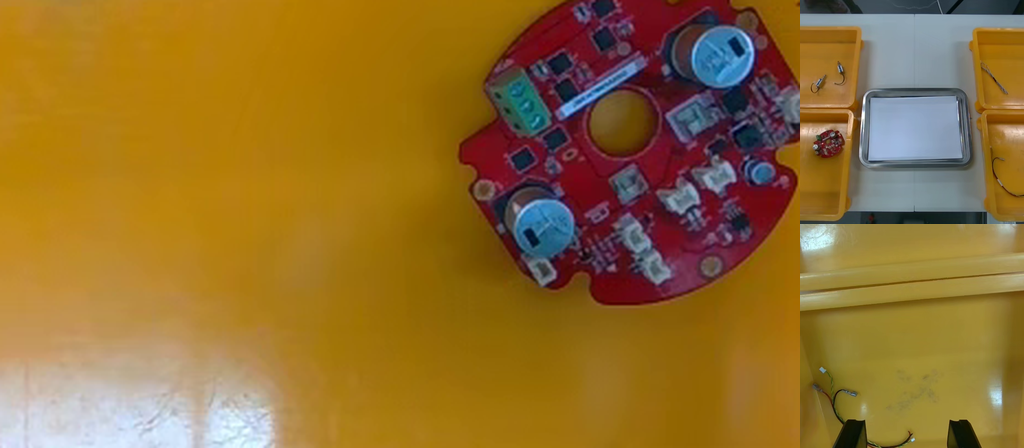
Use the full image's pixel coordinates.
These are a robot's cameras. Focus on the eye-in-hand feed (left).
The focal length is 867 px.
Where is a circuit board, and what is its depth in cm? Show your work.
Pixel: (640, 141)
Edge pixels: (549, 11), (729, 271)
Size in pixels = sqrt((729 - 549)^2 + (271 - 11)^2) = 316 px
True size ≈ 9.1 cm
Depth = focal length * true size / size in pixels = 867 * 9.1 / 316 = 25.0 cm
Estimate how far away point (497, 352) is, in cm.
26.8
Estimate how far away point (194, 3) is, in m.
0.230
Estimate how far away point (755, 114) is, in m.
0.233
